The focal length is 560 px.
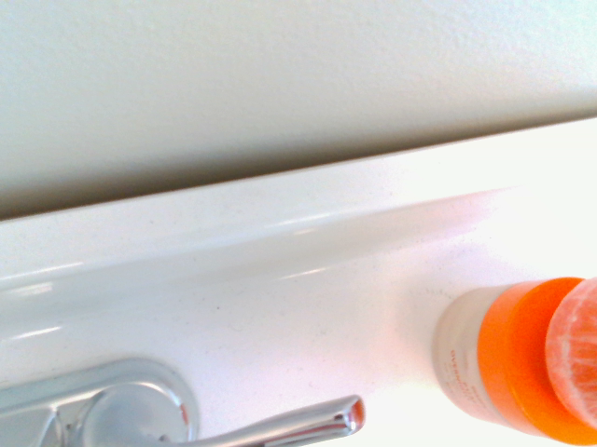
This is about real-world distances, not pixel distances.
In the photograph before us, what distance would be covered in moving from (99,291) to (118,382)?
0.111 feet

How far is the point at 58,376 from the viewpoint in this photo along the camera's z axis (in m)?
0.208

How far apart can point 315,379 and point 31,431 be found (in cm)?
10.5

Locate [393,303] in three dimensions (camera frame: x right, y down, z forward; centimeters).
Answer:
(4.0, 3.7, 24.4)

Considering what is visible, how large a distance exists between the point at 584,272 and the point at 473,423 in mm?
91

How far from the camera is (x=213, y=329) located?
22.4 cm

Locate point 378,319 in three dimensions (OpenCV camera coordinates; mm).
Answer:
(33, 43, 241)

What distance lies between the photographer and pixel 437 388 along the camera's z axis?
24.0 cm

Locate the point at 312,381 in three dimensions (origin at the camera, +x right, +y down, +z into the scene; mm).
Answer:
(5, 66, 230)

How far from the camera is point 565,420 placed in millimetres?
174

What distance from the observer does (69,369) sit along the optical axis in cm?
21.0

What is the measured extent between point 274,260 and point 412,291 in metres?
0.063

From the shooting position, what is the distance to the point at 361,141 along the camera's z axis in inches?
10.12

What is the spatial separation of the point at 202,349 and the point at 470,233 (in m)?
0.128

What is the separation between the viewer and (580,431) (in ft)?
0.568

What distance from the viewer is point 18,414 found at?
19.7cm

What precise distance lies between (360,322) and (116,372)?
0.099 m

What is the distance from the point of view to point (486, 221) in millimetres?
258
